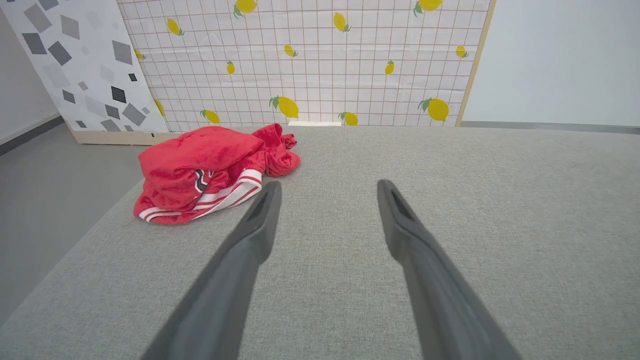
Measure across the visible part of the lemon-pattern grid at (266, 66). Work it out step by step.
Real size ~ 122.5 cm
Endpoints: (141, 66), (472, 66)
Size in pixels = 472 - 141 = 331 px
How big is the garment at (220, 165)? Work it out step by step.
Real size ~ 22.1 cm
Endpoints: (142, 193), (294, 139)
Size in pixels = sqrt((294 - 142)**2 + (193 - 139)**2) = 161 px
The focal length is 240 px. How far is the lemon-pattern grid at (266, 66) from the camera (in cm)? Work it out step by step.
Depth = focal length * real size / size in pixels = 240 * 122.5 / 331 = 88.8 cm
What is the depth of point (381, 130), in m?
0.47
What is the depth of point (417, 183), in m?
0.31
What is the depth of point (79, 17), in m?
0.83
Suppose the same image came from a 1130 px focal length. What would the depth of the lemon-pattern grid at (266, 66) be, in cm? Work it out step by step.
Depth = focal length * real size / size in pixels = 1130 * 122.5 / 331 = 418.2 cm
